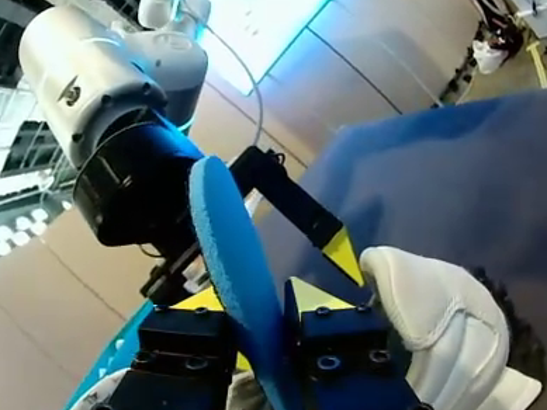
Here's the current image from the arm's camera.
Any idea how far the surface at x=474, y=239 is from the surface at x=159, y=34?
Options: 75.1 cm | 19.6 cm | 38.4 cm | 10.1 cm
38.4 cm
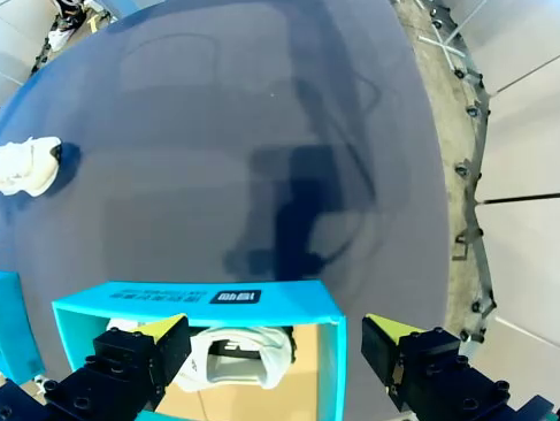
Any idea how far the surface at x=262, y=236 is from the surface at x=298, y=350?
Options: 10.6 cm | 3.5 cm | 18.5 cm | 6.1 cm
18.5 cm
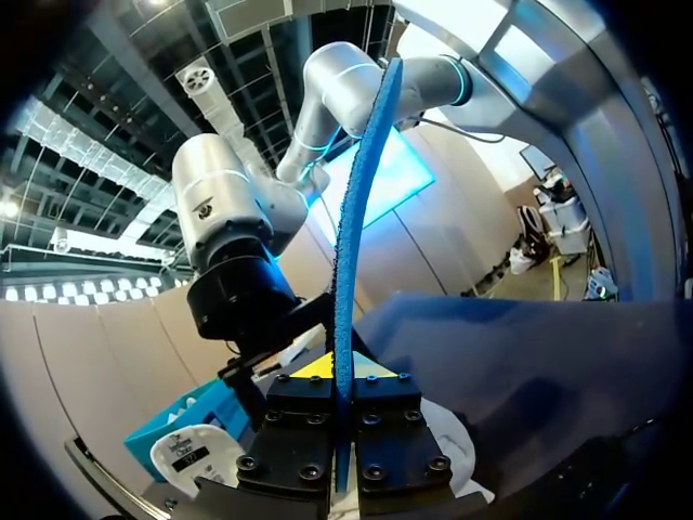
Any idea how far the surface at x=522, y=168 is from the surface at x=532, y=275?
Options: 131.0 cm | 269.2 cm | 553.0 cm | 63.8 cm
131.0 cm
